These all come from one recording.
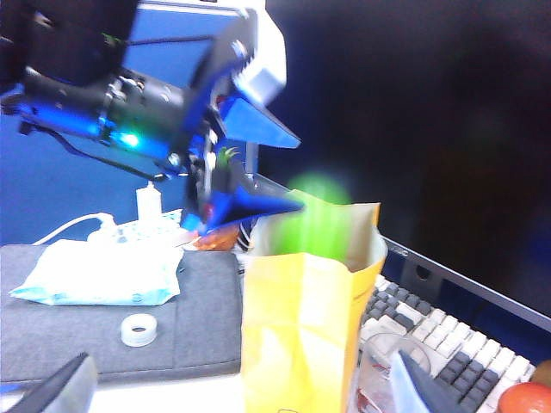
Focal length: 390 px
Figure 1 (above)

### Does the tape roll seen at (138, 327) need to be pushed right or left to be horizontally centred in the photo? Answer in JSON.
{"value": "right"}

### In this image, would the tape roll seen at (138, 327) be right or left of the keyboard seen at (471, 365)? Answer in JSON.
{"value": "left"}

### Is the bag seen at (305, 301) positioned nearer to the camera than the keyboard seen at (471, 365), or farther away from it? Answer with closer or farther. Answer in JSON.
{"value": "closer"}

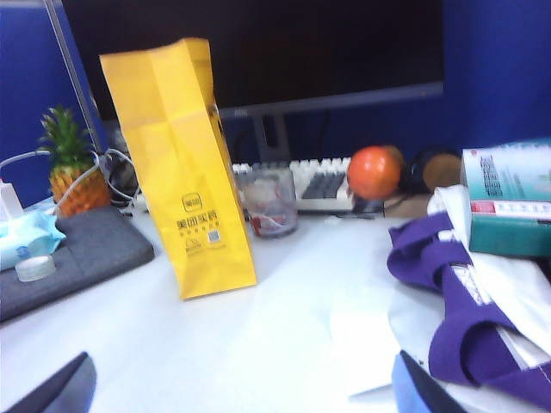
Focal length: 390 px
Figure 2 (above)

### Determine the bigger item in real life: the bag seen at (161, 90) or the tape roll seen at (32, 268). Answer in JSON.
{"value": "bag"}

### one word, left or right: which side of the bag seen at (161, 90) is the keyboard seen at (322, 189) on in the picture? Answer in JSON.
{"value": "right"}

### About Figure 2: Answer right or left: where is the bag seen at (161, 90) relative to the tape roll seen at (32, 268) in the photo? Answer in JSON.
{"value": "right"}

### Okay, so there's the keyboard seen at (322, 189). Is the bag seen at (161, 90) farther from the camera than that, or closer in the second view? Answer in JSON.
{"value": "closer"}

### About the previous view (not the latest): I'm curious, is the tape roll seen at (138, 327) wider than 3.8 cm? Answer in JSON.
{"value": true}

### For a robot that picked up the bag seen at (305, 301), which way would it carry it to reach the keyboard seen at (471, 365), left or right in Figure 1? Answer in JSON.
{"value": "right"}

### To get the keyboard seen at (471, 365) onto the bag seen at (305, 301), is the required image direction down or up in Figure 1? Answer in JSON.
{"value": "up"}

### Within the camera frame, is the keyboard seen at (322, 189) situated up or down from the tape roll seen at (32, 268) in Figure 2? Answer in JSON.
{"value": "up"}

